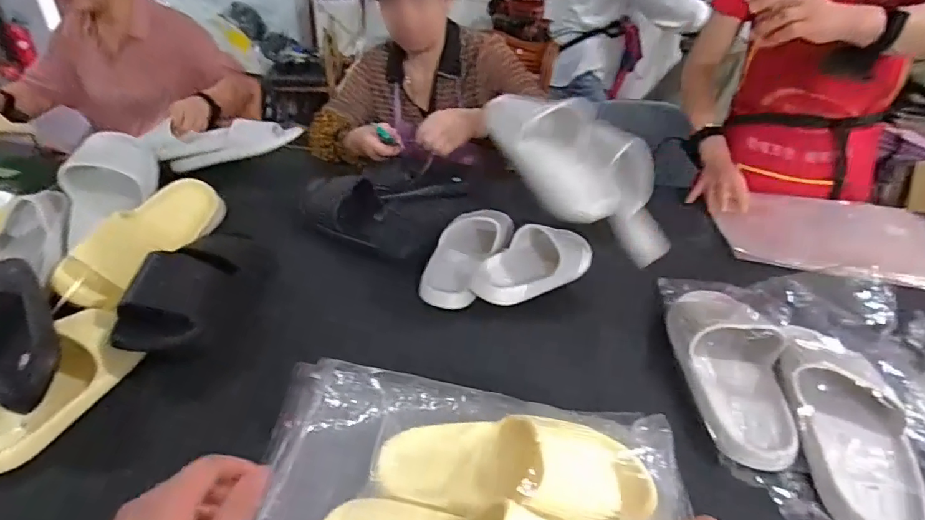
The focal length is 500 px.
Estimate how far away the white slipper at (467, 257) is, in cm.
77.5
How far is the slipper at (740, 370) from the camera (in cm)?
59.1
